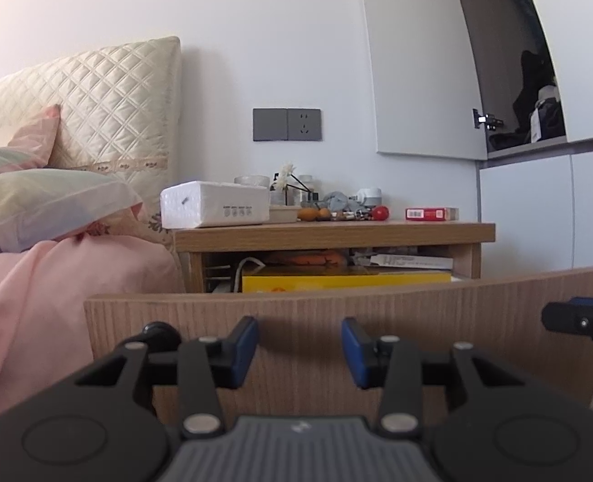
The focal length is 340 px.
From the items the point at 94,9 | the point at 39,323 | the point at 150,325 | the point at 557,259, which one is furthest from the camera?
the point at 94,9

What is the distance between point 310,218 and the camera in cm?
70.5

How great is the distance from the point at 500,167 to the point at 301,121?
1.808ft

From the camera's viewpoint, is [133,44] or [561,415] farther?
[133,44]

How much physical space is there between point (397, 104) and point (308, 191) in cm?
35.7

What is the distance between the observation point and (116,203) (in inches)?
18.42

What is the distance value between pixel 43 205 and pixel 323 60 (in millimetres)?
761

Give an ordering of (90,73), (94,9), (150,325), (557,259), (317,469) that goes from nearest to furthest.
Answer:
1. (317,469)
2. (150,325)
3. (557,259)
4. (90,73)
5. (94,9)

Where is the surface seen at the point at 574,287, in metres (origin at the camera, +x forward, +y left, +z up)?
(0.176, -0.198, -0.032)

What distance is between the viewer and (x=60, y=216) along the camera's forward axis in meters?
0.36

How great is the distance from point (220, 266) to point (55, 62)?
77.8 cm

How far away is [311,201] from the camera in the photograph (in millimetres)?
756

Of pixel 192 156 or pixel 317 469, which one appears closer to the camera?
pixel 317 469

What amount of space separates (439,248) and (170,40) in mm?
771

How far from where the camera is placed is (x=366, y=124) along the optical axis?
33.10 inches

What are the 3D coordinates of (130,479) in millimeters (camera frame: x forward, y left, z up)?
(40, 27, -39)

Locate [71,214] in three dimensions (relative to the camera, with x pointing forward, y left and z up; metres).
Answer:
(0.384, 0.308, 0.037)

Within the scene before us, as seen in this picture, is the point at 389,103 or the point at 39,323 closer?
the point at 39,323

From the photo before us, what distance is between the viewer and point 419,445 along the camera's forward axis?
0.169ft

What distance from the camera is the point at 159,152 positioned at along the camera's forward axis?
67.3 cm

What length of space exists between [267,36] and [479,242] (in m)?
0.76

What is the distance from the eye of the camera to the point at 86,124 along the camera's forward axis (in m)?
0.62

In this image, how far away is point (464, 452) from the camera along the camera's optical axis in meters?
0.05
